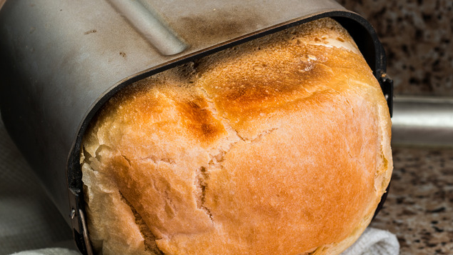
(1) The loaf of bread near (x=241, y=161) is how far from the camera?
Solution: 46.4 cm
